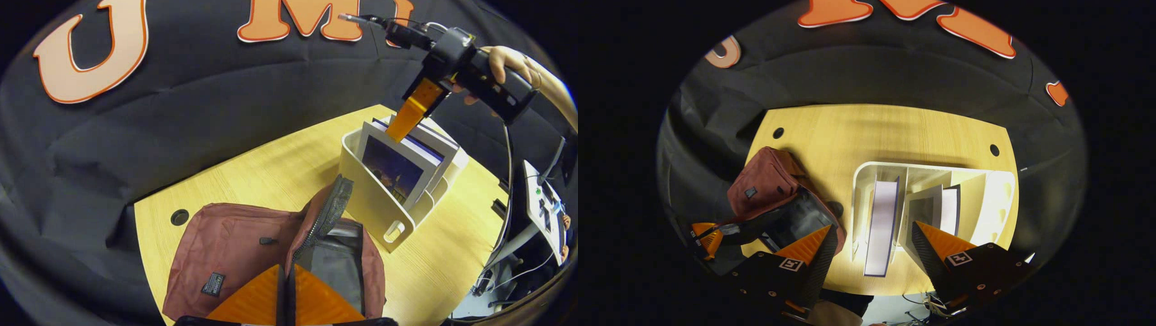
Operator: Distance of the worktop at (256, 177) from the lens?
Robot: 58.8 centimetres
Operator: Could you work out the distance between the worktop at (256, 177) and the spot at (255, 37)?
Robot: 42.2 centimetres
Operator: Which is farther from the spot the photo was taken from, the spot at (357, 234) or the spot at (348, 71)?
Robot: The spot at (348, 71)
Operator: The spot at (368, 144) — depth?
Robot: 38.8 centimetres
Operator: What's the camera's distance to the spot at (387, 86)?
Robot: 79.7 centimetres
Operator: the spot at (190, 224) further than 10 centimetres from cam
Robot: Yes
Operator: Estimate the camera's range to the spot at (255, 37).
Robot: 35.8 centimetres
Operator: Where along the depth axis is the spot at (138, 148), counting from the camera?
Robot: 39.7 centimetres
